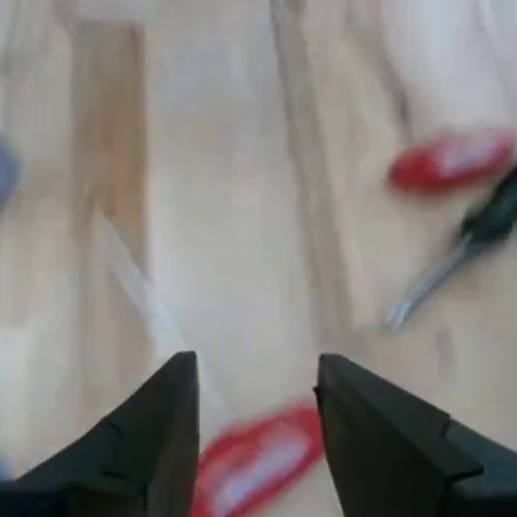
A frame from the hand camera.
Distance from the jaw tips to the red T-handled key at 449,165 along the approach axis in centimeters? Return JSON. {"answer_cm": 16.0}
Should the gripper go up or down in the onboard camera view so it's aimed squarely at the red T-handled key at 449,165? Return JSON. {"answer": "up"}
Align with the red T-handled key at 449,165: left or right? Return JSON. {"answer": "right"}
